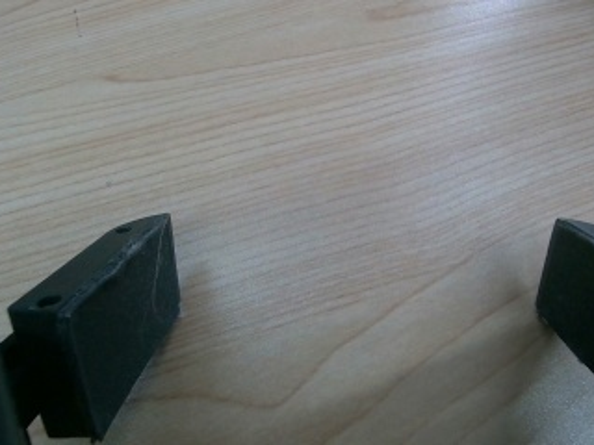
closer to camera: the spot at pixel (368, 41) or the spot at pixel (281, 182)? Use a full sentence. Comparing the spot at pixel (368, 41) with the spot at pixel (281, 182), the nearer to the camera is the spot at pixel (281, 182).
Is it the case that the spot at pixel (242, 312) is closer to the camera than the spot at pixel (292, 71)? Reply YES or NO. YES
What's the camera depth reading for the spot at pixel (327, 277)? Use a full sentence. In camera coordinates, the spot at pixel (327, 277) has a depth of 10 centimeters.
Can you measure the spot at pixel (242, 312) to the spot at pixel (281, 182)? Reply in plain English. Straight-line distance, the spot at pixel (242, 312) to the spot at pixel (281, 182): 4 centimeters.
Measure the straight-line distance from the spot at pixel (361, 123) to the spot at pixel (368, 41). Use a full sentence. Measured in 3D, the distance from the spot at pixel (361, 123) to the spot at pixel (368, 41) is 3 centimeters.
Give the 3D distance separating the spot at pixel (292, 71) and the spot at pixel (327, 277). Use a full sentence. The straight-line distance between the spot at pixel (292, 71) and the spot at pixel (327, 277) is 7 centimeters.
